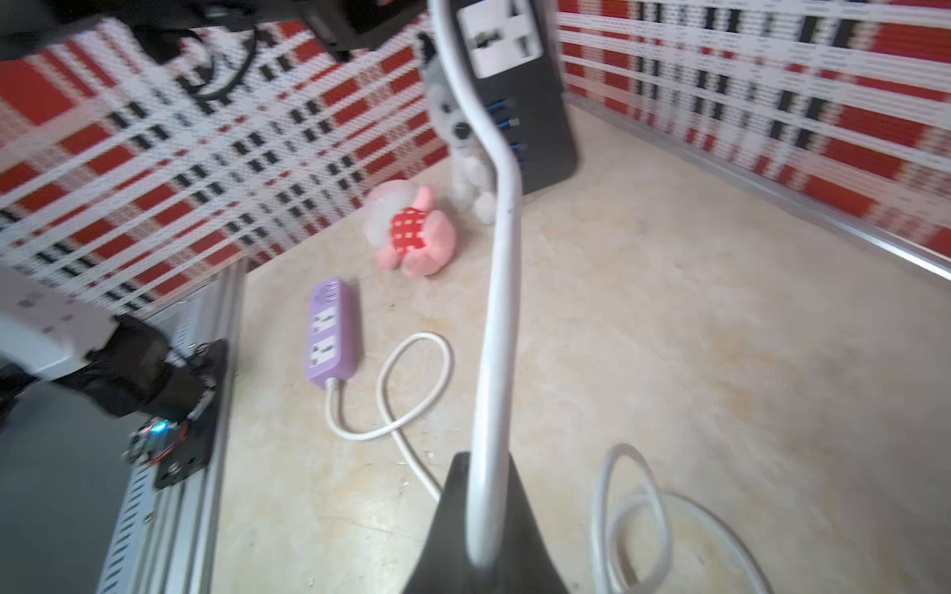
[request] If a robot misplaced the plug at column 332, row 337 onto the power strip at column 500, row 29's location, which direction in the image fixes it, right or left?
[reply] left
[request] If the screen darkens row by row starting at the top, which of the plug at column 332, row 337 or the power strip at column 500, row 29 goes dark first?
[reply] the power strip
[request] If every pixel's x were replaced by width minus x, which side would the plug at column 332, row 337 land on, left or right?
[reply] right
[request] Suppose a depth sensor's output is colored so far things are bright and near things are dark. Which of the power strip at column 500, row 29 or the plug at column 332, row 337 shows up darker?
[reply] the power strip
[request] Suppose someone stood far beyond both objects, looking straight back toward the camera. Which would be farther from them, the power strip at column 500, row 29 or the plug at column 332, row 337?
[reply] the power strip
